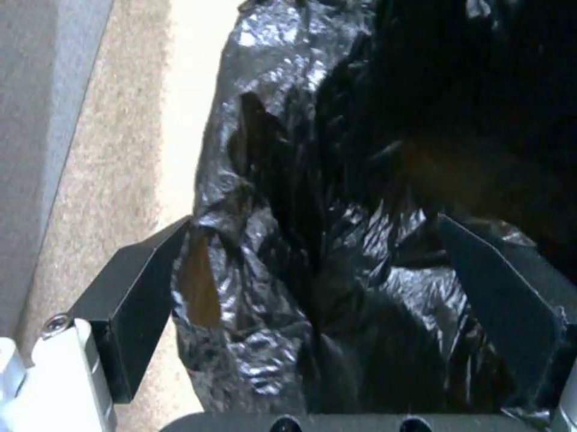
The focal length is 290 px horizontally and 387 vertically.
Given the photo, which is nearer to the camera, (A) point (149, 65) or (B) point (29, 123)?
(B) point (29, 123)

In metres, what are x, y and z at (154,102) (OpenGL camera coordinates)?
(-0.191, 0.122, -0.412)

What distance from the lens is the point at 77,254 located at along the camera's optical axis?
0.38 meters

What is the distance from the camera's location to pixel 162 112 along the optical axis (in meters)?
0.41

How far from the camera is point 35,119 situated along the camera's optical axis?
34.9cm

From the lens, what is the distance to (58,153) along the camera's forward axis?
0.39 metres

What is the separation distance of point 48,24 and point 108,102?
0.09m

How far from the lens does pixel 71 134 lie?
40.1 cm

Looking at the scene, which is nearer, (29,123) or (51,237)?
(29,123)

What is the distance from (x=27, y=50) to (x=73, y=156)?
0.11 meters

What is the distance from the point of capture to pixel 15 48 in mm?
315

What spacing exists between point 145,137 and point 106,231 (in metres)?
0.11

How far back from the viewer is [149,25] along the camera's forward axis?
0.43 m

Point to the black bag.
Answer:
(313, 240)

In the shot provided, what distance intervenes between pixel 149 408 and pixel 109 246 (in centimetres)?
16.3

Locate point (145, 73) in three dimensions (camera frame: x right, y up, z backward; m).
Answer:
(-0.207, 0.156, -0.419)

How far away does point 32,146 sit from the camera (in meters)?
0.35
